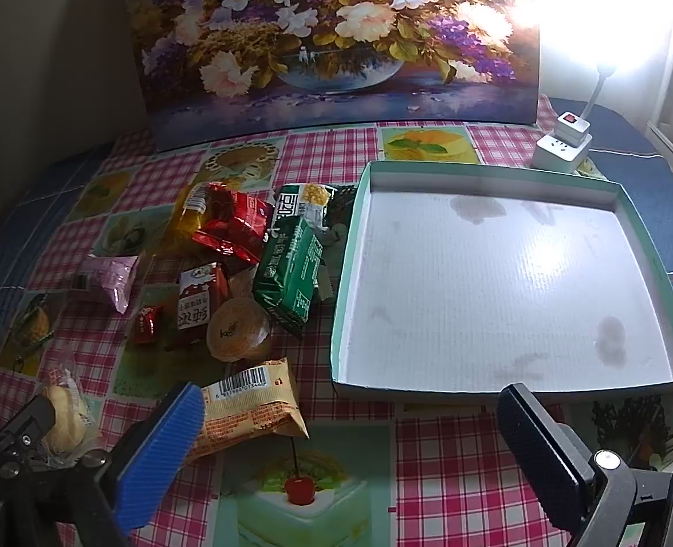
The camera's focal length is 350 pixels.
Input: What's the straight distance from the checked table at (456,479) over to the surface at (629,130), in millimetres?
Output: roughly 623 mm
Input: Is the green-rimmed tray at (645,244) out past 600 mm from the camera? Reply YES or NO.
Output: NO
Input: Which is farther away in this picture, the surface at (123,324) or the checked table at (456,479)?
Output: the surface at (123,324)
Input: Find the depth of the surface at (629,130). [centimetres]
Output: roughly 41.6 cm
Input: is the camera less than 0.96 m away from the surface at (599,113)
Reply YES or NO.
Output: YES
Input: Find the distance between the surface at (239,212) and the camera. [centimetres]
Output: roughly 30.4 cm
